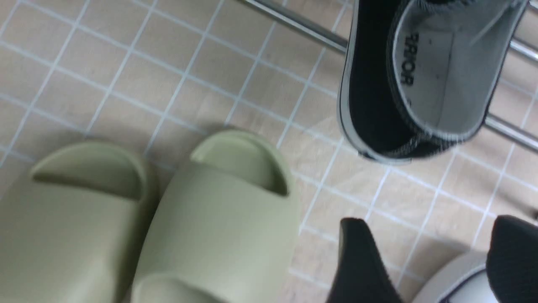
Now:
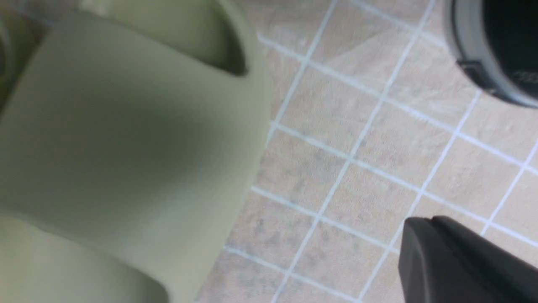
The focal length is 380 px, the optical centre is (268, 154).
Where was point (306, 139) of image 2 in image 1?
[322, 235]
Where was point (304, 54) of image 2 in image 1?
[319, 181]
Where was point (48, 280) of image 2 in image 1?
out of view
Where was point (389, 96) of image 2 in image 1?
[375, 206]
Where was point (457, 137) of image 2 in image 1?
[422, 233]
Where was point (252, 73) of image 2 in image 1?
[291, 195]
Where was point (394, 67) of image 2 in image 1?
[376, 188]
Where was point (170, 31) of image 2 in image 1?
[240, 170]
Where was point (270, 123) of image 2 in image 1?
[300, 224]
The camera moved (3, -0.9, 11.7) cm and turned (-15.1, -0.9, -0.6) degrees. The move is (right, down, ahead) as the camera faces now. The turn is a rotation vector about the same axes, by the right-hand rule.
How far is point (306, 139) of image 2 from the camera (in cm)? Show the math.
Same point in image 1: (322, 235)
Lens distortion: small
With the camera's turn undone = (322, 235) rotated by (15.1, 0.9, 0.6) degrees = (327, 134)
Shift in x = 327 - 306 = 21 px
Pixels from centre = 327 - 268 = 59 px
Depth = (focal length · move right - pixels from centre · move ahead) / shift = (380 · 3 - 59 · 11.7) / 21 = (1140 - 690.3) / 21 = 449.7 / 21 = 21.4 cm
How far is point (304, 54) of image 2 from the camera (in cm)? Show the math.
Same point in image 1: (319, 181)
Lens distortion: small
With the camera's turn undone = (319, 181) rotated by (15.1, 0.9, 0.6) degrees = (326, 80)
Shift in y = 80 - 54 = 26 px
Pixels from centre = 80 - 154 = -74 px
Depth = (focal length · move down - pixels from centre · move ahead) / shift = (380 · (-0.9) - (-74) · 11.7) / 26 = (-342 - (-865.8)) / 26 = 523.8 / 26 = 20.1 cm
